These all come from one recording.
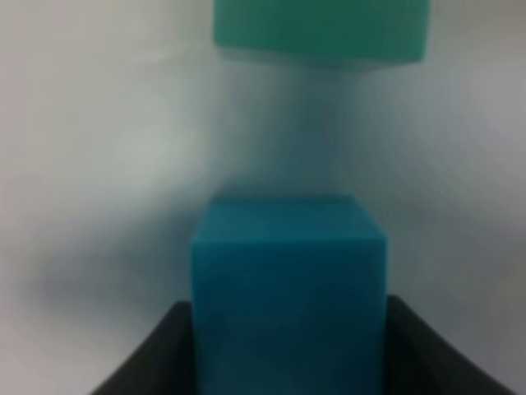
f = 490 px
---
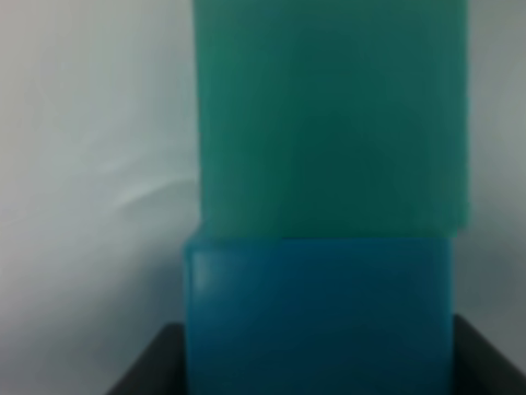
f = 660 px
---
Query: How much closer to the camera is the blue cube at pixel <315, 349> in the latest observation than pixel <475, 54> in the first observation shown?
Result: 3.2 cm
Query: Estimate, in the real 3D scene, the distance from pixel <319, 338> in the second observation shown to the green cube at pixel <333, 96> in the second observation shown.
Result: about 3.6 cm
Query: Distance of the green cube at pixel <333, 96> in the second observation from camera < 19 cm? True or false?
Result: true
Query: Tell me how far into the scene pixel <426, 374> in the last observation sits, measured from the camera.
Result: about 10.0 cm
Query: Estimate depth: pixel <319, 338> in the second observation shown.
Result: about 10.0 cm
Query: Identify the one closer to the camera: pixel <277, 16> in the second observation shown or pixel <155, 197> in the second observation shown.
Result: pixel <277, 16> in the second observation shown
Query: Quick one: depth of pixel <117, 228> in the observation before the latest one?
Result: about 13.8 cm
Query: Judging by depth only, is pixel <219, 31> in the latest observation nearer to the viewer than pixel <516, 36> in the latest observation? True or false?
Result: true
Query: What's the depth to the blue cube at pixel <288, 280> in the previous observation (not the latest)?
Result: about 10.7 cm
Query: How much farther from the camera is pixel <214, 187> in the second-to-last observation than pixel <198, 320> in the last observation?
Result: 3.6 cm
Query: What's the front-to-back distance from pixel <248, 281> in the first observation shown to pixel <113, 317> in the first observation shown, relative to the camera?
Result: about 3.6 cm
